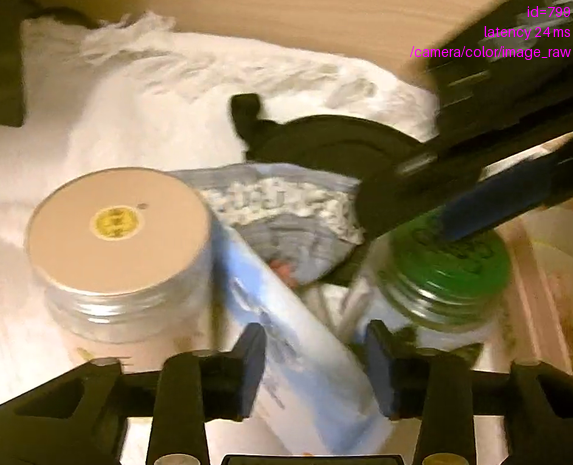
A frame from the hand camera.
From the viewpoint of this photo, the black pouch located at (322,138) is 9.7 inches away.
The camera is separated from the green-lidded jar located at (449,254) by 6.5 inches.
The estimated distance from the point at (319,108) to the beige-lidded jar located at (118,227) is 6.8 inches.
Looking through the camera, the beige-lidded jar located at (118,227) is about 5.9 inches away.
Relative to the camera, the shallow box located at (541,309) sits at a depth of 7.3 inches.
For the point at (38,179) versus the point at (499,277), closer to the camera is the point at (499,277).
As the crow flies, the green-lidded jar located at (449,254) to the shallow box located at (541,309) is 2.7 inches.
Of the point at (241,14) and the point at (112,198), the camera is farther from the point at (241,14).
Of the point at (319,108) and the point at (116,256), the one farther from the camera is the point at (319,108).
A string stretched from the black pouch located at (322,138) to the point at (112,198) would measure 5.1 inches.
